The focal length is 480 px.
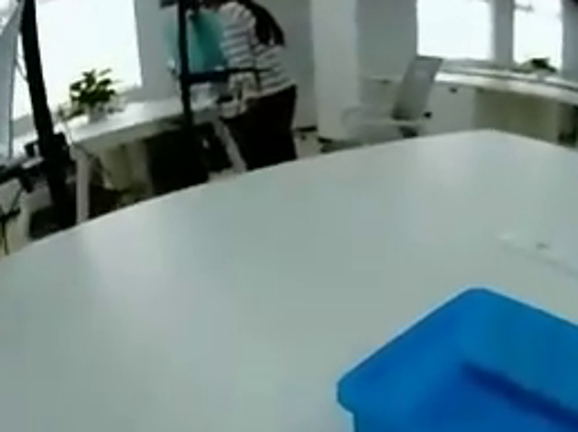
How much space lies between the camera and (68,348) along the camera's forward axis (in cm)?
34.0

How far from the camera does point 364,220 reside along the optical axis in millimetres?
520

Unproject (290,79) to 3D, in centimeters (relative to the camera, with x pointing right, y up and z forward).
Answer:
(-0.9, 65.7, 220.2)

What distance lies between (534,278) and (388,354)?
224mm

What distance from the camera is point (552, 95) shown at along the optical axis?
253.2 centimetres

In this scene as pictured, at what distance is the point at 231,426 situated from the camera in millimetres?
242

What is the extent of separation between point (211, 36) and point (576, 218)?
1443 mm

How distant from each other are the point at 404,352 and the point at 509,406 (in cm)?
7.4

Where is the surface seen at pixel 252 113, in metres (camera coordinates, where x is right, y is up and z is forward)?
(-0.181, 0.494, 2.217)

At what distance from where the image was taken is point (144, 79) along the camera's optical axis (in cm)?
401.4

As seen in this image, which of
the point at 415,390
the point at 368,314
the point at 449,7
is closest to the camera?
the point at 415,390

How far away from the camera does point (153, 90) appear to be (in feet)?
13.36

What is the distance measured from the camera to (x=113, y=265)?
0.48m

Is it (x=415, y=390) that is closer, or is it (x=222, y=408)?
(x=415, y=390)

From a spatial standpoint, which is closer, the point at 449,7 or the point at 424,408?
the point at 424,408

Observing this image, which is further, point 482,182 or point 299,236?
point 482,182

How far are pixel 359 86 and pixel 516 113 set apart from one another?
4.182 feet

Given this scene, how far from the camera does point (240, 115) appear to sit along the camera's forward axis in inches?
86.89

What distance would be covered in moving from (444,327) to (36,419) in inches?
10.39

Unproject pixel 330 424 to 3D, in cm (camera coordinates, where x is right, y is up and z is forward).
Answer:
(2.1, -11.1, 23.5)

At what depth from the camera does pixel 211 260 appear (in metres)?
0.46

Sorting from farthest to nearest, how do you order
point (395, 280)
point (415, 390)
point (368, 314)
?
point (395, 280)
point (368, 314)
point (415, 390)

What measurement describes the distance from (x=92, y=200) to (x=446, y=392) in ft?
6.69
